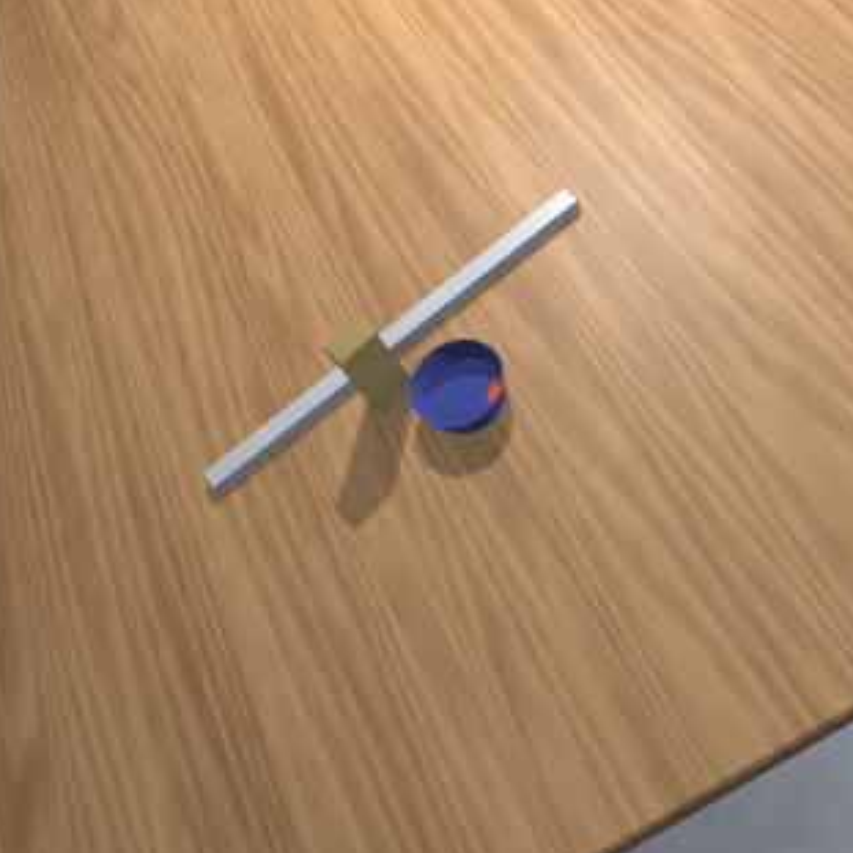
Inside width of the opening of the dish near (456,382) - 5.5 cm
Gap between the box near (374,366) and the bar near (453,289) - 1.0 cm
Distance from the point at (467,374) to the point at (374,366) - 5.7 cm
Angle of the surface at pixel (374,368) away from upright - 0°
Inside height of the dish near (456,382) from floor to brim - 1.5 cm
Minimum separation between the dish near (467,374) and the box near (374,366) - 0.7 cm
